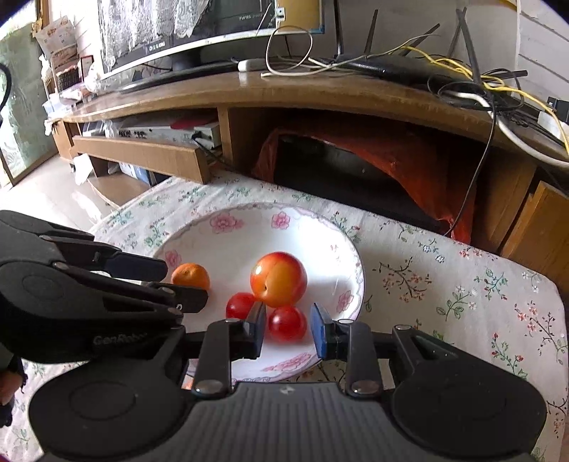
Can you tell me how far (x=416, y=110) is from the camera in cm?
21.9

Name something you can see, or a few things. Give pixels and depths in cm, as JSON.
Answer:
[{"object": "white flowered bowl", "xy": [231, 245], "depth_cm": 26.1}, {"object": "cloth-covered table", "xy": [445, 284], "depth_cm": 21.8}, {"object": "orange bag", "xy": [409, 160], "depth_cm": 32.0}, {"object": "red-yellow apple", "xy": [278, 279], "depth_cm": 19.1}]

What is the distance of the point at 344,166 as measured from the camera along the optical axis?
1.255 feet

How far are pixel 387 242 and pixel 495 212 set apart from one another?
0.214 meters

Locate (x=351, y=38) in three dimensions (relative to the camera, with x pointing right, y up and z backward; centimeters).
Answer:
(13.6, 44.3, -41.9)

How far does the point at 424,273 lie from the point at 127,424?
0.254m

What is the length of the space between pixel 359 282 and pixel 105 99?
0.916 meters

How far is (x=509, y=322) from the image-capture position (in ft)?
0.568

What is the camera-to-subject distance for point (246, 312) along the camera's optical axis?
0.180 m

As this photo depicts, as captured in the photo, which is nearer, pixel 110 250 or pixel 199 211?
pixel 110 250

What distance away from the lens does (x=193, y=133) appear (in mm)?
383

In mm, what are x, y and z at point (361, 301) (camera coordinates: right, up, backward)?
(51, -38, -176)

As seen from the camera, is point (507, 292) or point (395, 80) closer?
point (507, 292)

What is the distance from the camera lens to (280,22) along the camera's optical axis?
0.366 metres

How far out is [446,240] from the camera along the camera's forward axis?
256 mm

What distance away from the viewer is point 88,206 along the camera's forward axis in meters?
1.133

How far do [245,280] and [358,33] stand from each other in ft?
1.826

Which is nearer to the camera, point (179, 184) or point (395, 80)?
point (395, 80)
